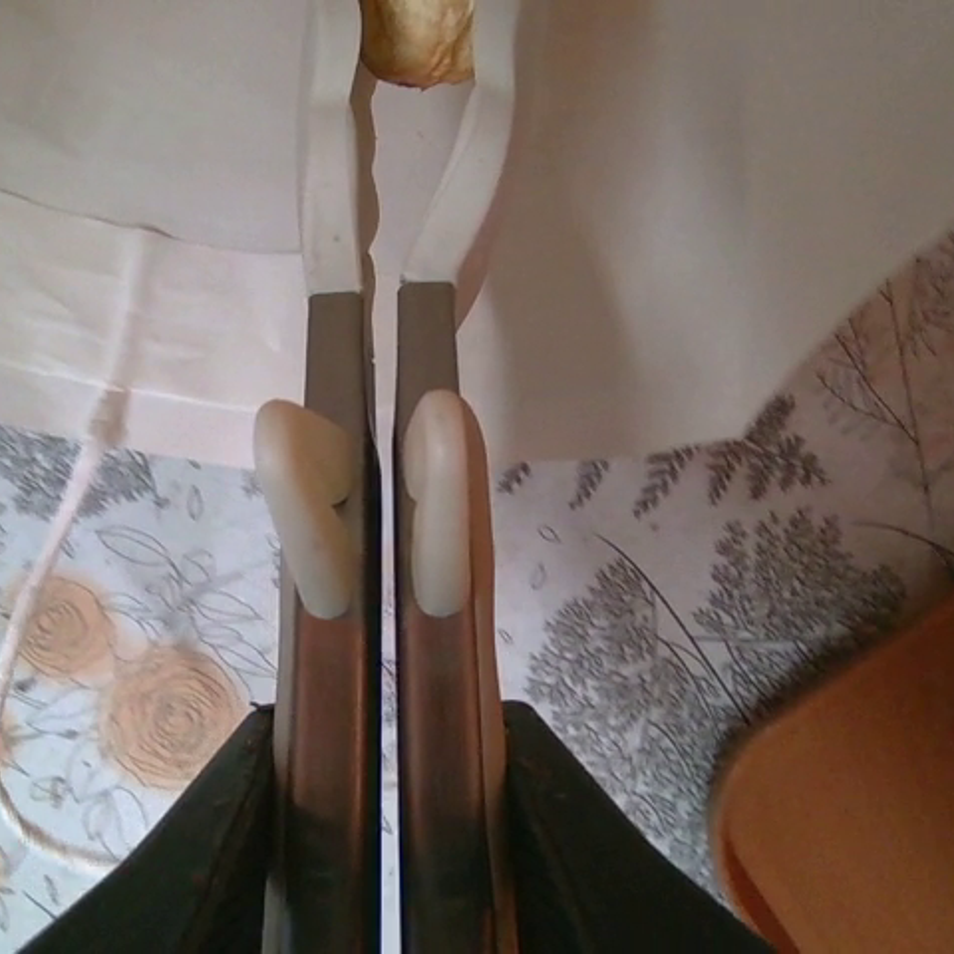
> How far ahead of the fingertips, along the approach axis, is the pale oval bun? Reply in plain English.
The approach-axis offset between the TCP and the pale oval bun is 2.4in.
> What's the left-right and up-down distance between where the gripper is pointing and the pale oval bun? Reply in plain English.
In the plane normal to the approach direction, the tool must move to align with the pale oval bun by 0.2in to the right and 3.1in up.
